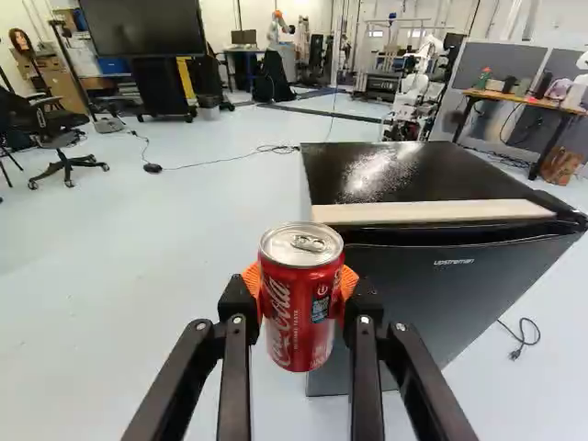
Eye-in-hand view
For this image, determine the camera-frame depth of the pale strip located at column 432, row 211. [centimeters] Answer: Looks like 37.7 centimeters.
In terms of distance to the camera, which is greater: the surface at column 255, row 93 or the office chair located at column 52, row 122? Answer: It would be the surface at column 255, row 93.
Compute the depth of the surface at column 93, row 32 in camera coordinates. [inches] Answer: Around 108.0 inches.
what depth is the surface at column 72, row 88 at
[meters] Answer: It's roughly 3.645 meters from the lens.
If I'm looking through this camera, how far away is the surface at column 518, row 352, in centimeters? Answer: About 97.0 centimeters.
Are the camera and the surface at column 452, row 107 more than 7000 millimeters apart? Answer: No
